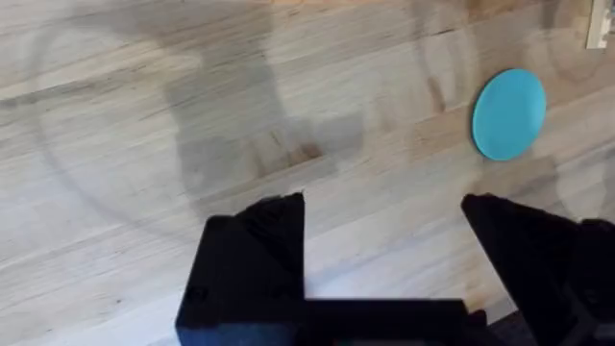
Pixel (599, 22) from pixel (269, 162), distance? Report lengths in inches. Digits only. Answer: 18.1
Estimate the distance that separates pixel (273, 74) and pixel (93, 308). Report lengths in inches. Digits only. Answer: 11.8
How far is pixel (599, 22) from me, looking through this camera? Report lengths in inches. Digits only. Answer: 17.7
